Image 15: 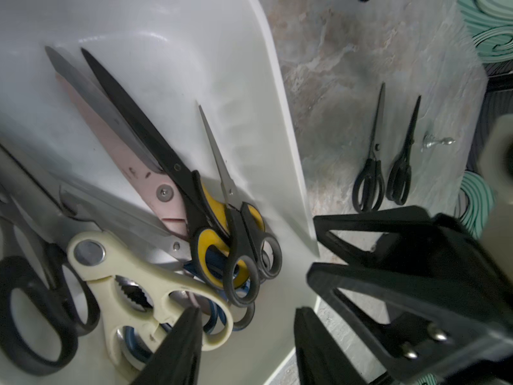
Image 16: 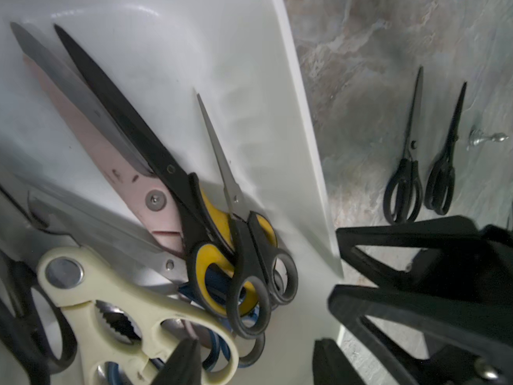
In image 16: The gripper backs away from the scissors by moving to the left.
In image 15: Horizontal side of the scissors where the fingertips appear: left
